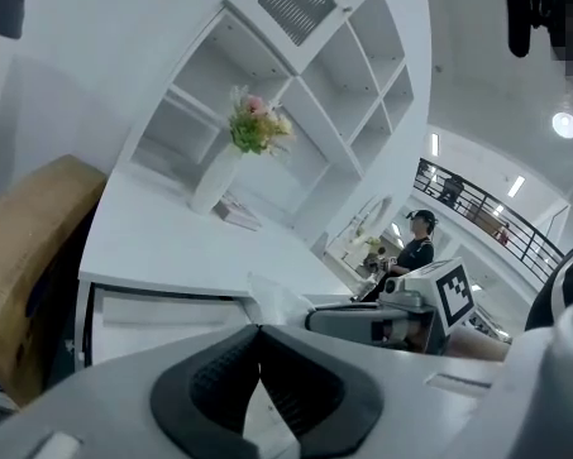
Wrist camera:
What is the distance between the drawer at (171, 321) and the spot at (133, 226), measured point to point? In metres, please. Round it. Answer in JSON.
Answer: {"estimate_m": 0.25}
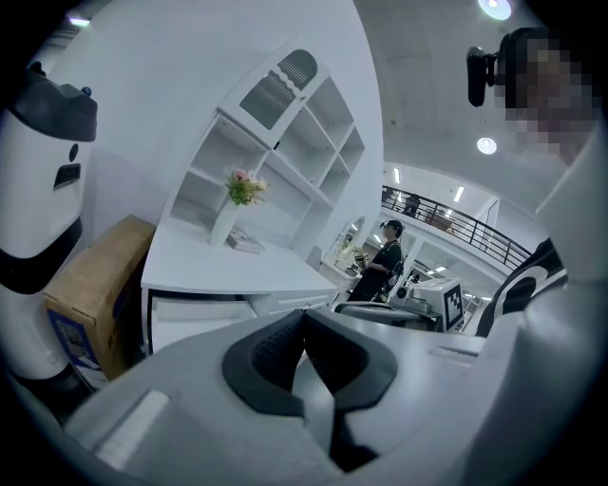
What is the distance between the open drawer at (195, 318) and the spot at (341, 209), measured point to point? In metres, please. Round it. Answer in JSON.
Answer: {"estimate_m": 1.73}
